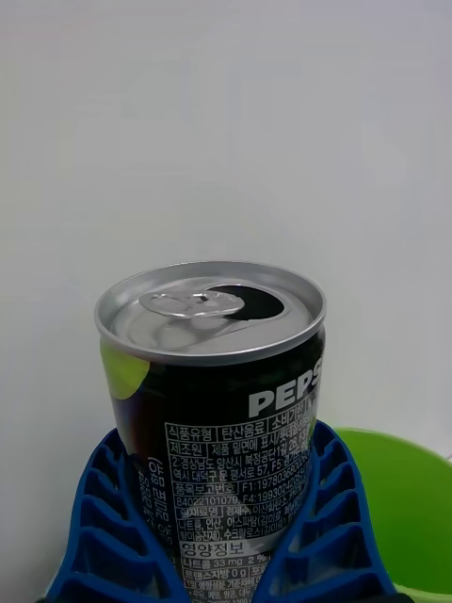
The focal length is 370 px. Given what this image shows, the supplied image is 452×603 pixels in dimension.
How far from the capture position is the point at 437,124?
35.8 cm

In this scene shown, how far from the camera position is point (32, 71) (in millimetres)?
177

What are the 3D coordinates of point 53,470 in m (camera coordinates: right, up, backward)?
(-0.103, -0.100, -0.220)

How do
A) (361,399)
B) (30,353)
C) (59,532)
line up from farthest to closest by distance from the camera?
(361,399)
(59,532)
(30,353)

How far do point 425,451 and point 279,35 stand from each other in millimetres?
362

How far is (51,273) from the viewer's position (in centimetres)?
19.2

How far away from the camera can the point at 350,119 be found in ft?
0.955

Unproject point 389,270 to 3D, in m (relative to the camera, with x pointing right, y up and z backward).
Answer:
(0.168, 0.033, -0.377)

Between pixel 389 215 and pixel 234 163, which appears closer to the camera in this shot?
pixel 234 163

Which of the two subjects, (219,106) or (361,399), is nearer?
(219,106)

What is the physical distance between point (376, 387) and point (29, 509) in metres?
0.358

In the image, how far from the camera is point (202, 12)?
0.689 feet

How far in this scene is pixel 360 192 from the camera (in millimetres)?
318

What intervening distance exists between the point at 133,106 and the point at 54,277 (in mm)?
102

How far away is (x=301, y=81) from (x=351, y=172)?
85 mm

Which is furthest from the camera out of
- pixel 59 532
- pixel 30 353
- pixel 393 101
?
pixel 393 101

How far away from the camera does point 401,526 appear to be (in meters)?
0.347

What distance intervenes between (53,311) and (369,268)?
11.12 inches

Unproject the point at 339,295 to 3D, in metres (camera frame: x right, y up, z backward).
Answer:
(0.105, 0.007, -0.339)

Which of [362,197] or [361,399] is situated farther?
[361,399]

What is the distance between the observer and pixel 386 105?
312 millimetres

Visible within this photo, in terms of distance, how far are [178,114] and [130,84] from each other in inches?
1.17

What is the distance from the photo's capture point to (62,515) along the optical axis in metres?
0.232
